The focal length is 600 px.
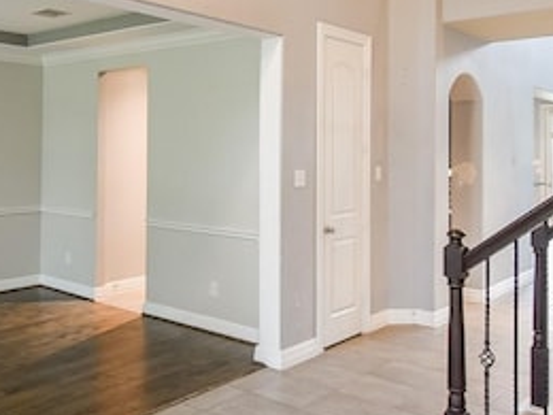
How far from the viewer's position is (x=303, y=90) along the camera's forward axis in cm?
424

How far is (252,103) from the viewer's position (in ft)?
15.8

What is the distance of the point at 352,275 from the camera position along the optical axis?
4.89 m

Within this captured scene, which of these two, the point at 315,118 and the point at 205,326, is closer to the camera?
the point at 315,118

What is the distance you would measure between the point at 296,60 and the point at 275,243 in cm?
128

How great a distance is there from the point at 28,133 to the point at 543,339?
219 inches

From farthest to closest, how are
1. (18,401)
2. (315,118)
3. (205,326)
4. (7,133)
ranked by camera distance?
(7,133)
(205,326)
(315,118)
(18,401)

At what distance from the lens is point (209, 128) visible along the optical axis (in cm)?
508

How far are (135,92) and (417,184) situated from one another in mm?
3218

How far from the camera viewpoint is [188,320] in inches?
209

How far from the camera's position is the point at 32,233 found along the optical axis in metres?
6.71

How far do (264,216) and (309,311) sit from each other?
823mm

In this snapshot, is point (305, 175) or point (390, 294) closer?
point (305, 175)

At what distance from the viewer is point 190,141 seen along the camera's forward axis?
523 cm

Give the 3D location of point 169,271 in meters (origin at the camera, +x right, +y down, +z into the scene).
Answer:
(-0.98, 0.56, 5.46)

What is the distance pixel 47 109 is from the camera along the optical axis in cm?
661

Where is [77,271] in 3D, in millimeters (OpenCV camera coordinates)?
(-2113, 655, 6368)

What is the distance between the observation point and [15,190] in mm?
6530

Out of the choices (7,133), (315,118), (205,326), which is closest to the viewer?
(315,118)

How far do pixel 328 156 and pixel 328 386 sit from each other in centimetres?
163

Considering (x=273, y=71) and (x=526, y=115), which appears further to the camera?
(x=526, y=115)

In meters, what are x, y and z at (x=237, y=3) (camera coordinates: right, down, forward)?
(-0.25, -1.28, 3.64)

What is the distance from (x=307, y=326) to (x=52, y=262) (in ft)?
11.6
